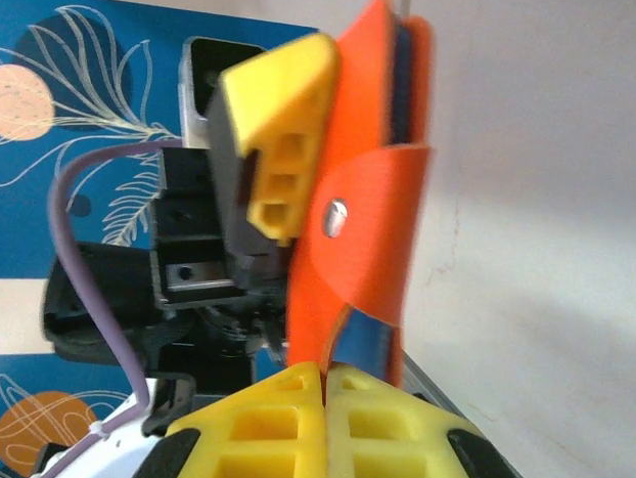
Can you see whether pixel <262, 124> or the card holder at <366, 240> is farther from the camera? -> Pixel <262, 124>.
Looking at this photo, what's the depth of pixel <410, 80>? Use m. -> 0.091 metres.
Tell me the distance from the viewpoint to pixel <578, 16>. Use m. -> 0.309 metres.
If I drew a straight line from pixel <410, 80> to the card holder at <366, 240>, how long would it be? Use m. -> 0.038 metres.
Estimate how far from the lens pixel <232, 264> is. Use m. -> 0.151 metres.
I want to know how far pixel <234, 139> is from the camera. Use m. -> 0.121 metres.
